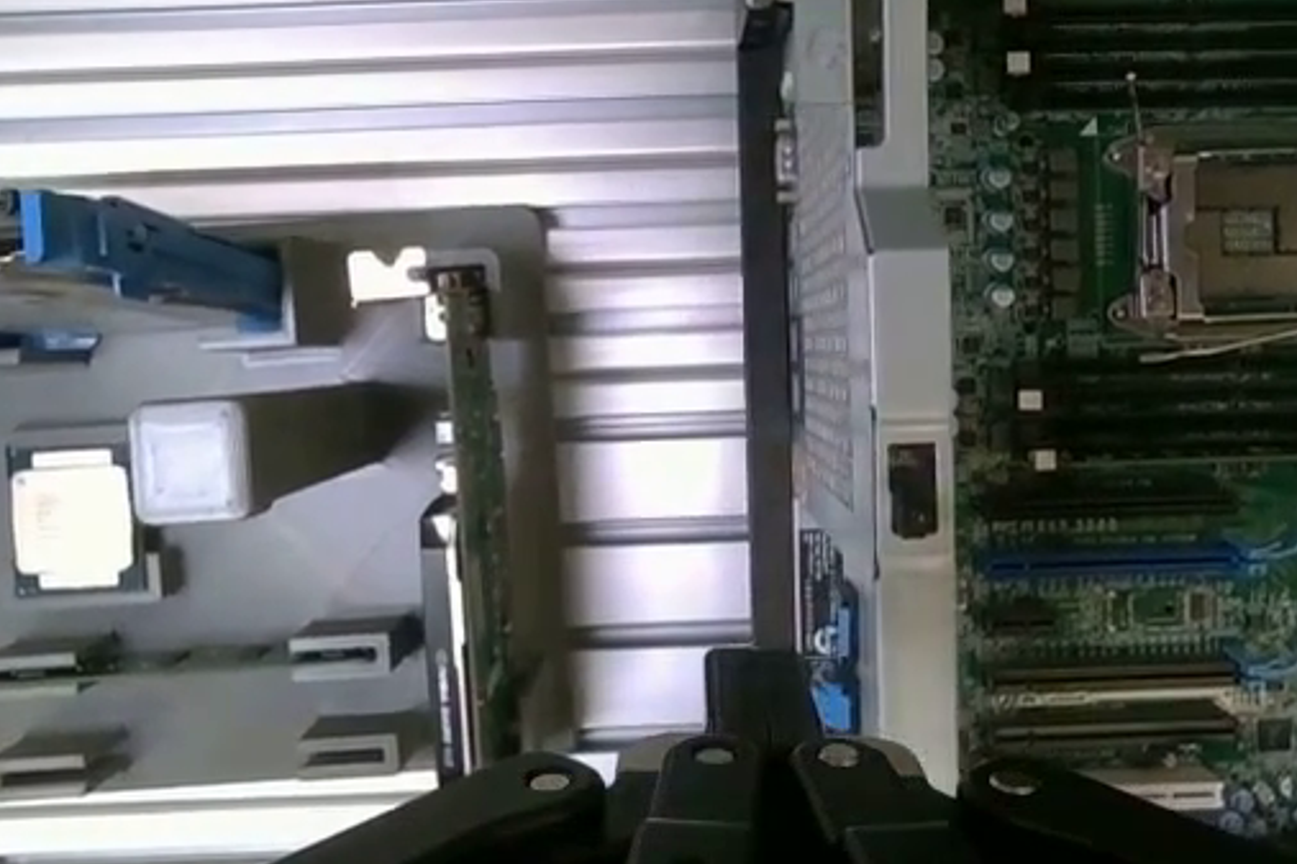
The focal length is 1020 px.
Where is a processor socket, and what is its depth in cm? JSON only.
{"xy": [1254, 237], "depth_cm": 35.6}
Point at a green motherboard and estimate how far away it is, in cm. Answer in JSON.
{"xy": [1221, 191], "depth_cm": 35.5}
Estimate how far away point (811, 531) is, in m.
0.363
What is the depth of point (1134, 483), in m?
0.359
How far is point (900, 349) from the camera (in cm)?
20.8
